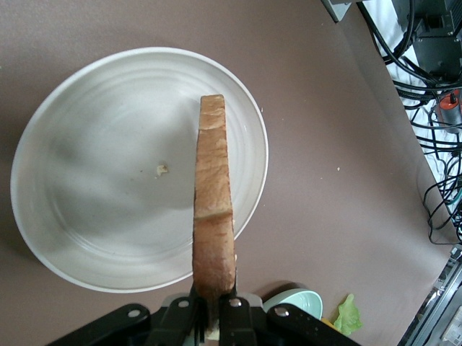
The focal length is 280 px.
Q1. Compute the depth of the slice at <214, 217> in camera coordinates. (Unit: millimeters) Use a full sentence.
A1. The distance between the lens and the slice at <214, 217> is 124 millimeters.

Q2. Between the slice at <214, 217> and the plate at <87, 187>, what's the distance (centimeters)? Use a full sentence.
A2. The vector from the slice at <214, 217> to the plate at <87, 187> has a length of 13 centimeters.

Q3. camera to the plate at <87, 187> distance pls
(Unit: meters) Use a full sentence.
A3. From the viewpoint of this photo, the plate at <87, 187> is 0.20 meters away.

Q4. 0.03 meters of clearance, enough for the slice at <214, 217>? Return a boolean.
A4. True

